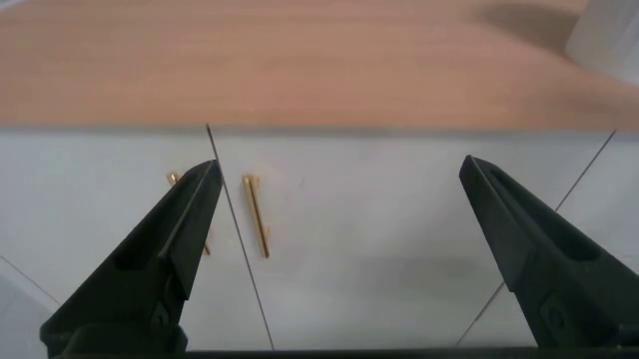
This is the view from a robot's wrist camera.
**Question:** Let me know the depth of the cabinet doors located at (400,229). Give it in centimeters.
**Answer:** 41.7 centimeters.

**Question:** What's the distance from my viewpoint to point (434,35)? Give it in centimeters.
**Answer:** 43.0 centimeters.

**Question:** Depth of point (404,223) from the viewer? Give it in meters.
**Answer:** 0.408 meters.

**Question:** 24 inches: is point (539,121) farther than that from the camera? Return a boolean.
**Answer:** False

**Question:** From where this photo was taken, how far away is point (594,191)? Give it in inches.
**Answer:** 14.4 inches.

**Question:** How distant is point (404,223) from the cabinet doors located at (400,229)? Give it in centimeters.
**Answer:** 1.3 centimeters.

